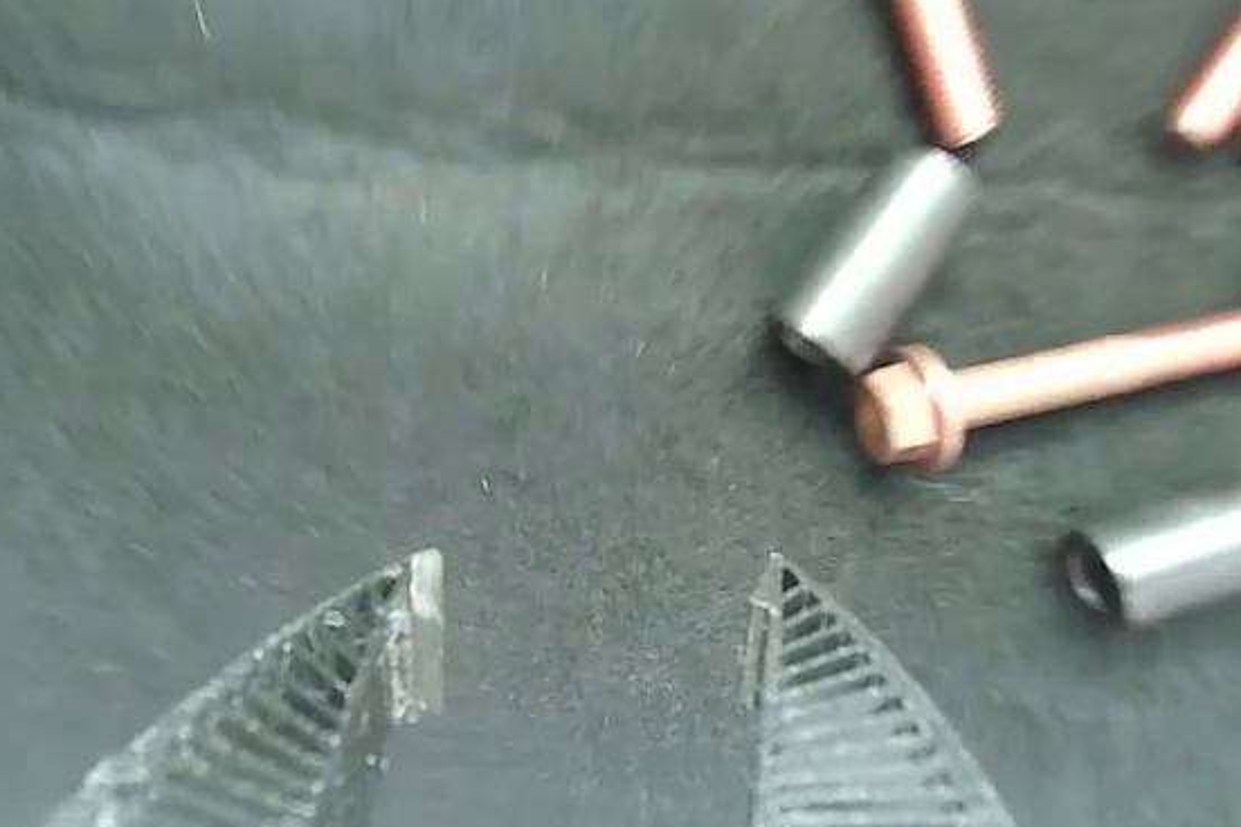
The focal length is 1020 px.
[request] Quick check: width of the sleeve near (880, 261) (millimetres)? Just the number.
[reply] 15
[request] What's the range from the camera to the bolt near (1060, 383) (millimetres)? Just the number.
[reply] 154
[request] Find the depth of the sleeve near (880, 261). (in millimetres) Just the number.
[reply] 147
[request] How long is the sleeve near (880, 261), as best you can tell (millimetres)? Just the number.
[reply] 35
